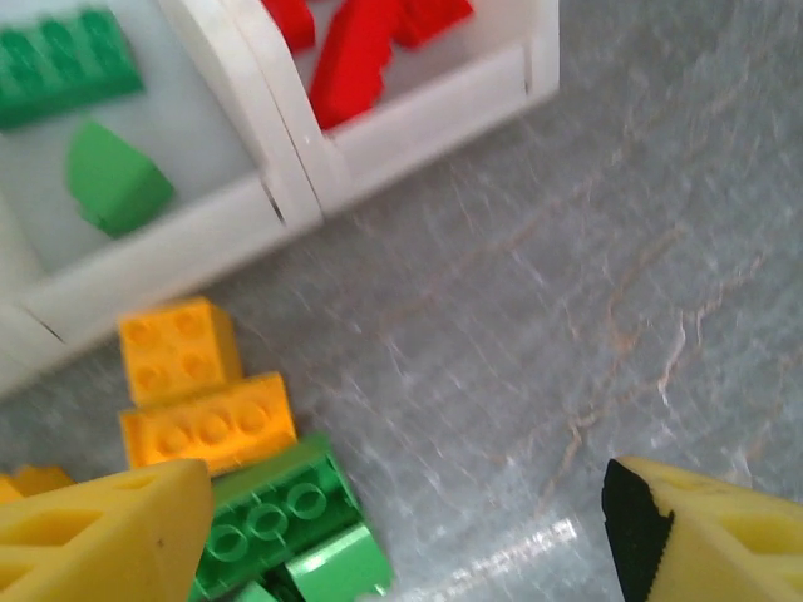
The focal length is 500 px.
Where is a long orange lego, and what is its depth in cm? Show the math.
Location: (207, 427)
Endpoints: (128, 455), (291, 411)
Apparent span = √((291 − 128)² + (455 − 411)²) = 169 px
Actual span ≈ 6.4 cm
Distance = focal length × actual span ÷ apparent span = 500 × 6.4 ÷ 169 = 18.9 cm
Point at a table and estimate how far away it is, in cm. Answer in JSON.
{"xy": [601, 250], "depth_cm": 24.0}
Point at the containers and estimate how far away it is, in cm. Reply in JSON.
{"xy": [414, 118], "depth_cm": 19.9}
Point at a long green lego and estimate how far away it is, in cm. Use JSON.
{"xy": [269, 514], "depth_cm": 18.1}
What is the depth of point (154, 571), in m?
0.077
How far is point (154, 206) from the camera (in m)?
0.209
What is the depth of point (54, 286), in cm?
16.7
